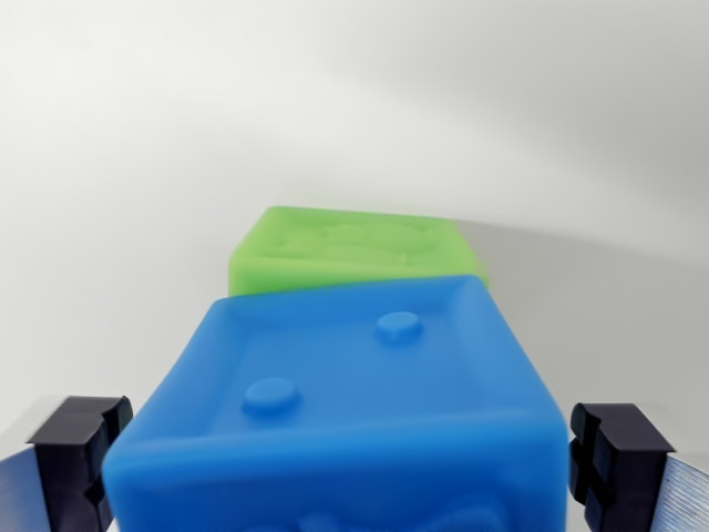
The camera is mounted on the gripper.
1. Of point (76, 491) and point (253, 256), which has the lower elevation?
point (253, 256)
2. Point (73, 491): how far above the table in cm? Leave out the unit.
8.2
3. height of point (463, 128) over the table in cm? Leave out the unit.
0.0
